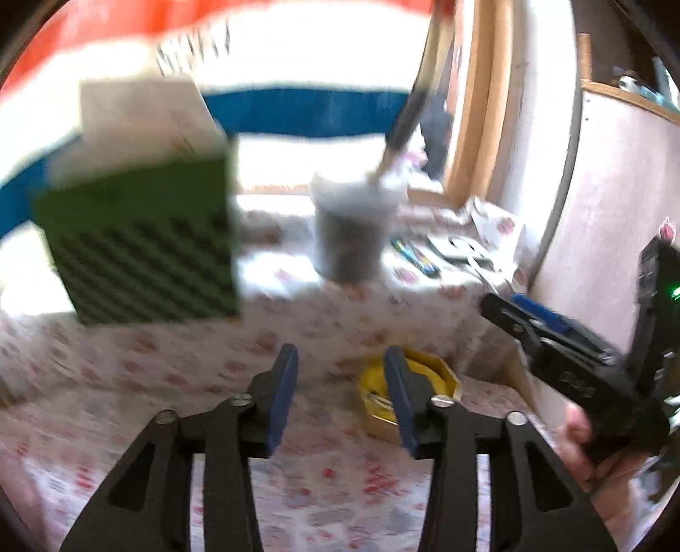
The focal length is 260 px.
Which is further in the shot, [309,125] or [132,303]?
[309,125]

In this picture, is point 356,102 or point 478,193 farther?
point 478,193

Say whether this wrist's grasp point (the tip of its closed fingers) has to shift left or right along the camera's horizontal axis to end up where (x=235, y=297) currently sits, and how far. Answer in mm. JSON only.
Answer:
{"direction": "left", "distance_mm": 81}

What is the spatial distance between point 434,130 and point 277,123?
1.005 ft

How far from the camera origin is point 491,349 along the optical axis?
404 mm

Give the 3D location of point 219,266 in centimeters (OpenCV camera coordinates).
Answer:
(-8.5, -1.2, 17.4)

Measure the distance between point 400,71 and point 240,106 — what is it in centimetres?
14.9

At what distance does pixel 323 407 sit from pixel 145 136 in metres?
0.317

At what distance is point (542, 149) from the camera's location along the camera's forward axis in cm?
27.0

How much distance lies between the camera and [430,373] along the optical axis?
306 millimetres

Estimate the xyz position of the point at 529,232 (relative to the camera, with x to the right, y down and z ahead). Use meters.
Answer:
(0.302, -0.082, 0.327)

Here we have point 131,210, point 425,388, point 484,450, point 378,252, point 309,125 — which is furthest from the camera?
point 378,252

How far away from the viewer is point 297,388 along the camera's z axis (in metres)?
0.303

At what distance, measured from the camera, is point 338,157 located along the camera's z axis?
0.237m

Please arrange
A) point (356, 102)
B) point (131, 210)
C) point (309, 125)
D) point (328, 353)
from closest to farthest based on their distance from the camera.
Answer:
point (131, 210) < point (356, 102) < point (309, 125) < point (328, 353)

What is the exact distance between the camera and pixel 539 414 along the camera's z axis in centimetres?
28.8

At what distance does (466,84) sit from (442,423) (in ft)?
1.543

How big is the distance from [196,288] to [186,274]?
1.5 centimetres

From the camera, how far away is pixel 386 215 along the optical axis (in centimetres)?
23.7

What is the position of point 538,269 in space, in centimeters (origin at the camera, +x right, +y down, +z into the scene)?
(31.1, -2.2, 31.8)

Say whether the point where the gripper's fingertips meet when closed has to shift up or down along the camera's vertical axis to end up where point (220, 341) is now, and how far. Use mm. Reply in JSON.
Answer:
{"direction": "down", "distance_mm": 25}

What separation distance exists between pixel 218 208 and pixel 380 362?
0.868 ft

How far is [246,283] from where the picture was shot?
0.236 metres

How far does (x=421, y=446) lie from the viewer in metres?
0.062

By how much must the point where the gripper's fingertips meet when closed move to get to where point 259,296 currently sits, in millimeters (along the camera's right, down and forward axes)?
(-72, -23, 99)

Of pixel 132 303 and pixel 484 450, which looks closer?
pixel 484 450

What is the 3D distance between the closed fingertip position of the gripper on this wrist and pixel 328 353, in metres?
0.173
